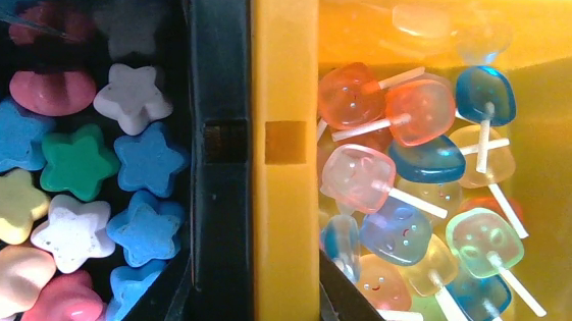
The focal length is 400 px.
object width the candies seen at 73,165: 2.1 centimetres.
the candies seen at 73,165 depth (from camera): 11.8 centimetres.
